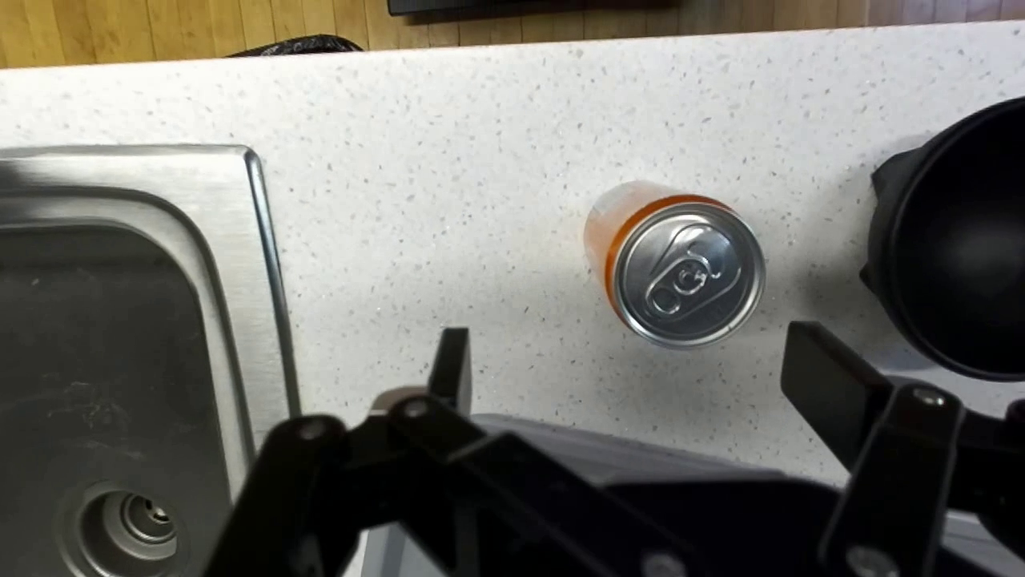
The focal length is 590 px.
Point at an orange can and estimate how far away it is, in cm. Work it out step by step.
Pixel: (670, 245)
Endpoints: (607, 295), (745, 223)
Apparent span = √((745 − 607)² + (295 − 223)²) = 156 px
Actual span ≈ 5.6 cm
Distance = focal length × actual span / apparent span = 590 × 5.6 / 156 = 21.2 cm
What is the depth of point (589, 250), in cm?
27.5
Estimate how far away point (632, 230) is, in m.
0.208
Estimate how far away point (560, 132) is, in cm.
30.1
